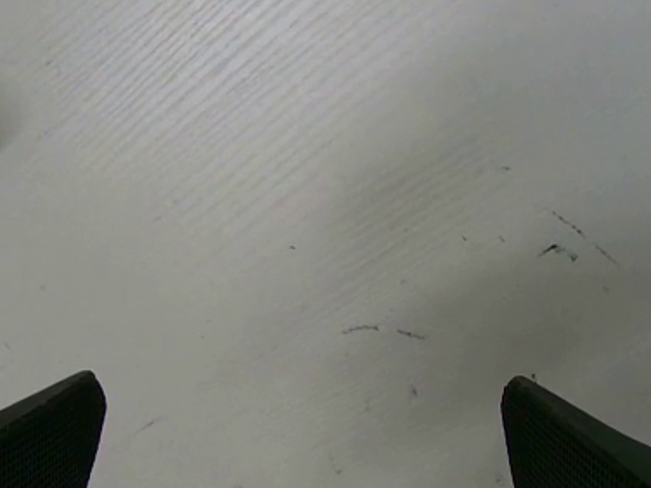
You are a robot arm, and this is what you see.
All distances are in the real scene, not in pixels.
<question>How far is it from the point at (296, 109) over to the point at (397, 391)?</question>
<answer>12.6 cm</answer>
<question>Give the depth of the point at (547, 142) relative to the camera.</question>
<answer>26.3 cm</answer>
<question>Would you say the point at (425, 286) lies more than 10 cm from where the camera is?</question>
<answer>yes</answer>
